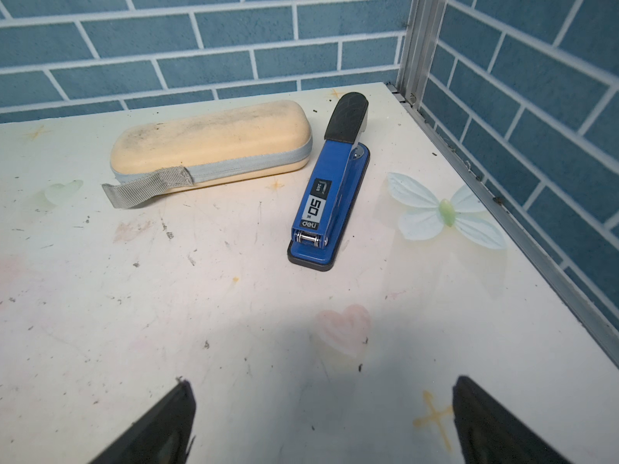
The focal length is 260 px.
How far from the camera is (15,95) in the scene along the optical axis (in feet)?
1.215

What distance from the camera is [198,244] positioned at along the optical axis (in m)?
0.221

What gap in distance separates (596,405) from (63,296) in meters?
0.354

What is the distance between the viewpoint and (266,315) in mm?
181

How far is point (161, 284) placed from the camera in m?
0.199

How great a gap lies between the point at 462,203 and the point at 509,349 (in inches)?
5.04

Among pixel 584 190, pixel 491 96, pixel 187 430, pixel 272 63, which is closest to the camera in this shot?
pixel 187 430

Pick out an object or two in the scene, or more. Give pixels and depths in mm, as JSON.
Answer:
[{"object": "blue stapler", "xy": [329, 197], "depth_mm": 196}, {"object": "beige zip case", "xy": [212, 144], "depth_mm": 233}]

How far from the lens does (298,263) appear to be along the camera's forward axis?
20.4 cm

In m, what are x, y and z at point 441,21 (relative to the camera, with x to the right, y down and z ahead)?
(0.182, -0.271, 0.363)

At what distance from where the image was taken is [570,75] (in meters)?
0.225

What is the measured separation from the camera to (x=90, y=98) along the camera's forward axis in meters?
0.384

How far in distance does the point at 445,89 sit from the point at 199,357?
438 mm

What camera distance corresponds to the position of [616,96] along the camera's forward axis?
19.6 cm

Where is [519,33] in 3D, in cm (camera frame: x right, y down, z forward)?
(21.5, -18.9, 26.6)

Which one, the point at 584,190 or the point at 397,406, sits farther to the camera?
the point at 584,190

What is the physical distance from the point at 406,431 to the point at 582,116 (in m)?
0.278

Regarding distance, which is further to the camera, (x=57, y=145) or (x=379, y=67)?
(x=379, y=67)
